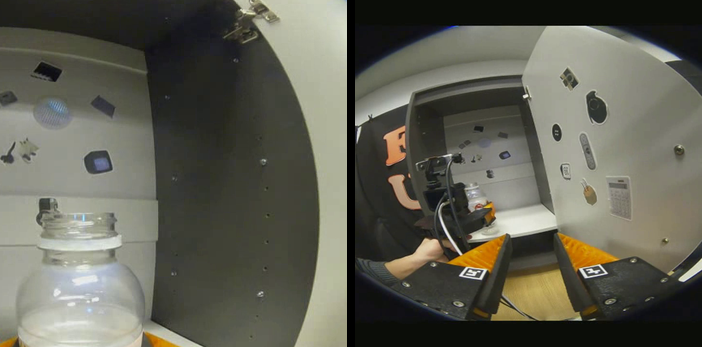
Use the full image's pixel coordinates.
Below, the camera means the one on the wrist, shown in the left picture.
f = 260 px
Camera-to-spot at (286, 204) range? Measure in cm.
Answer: 26.2 cm.
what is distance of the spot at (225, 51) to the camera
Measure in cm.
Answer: 35.4 cm.
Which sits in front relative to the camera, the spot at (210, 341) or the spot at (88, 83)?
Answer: The spot at (210, 341).
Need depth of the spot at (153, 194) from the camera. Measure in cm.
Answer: 43.4 cm.
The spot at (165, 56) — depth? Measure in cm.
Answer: 47.3 cm.
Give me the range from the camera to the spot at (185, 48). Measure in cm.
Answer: 42.8 cm.
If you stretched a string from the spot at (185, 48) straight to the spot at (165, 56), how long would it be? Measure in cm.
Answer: 5.9 cm.
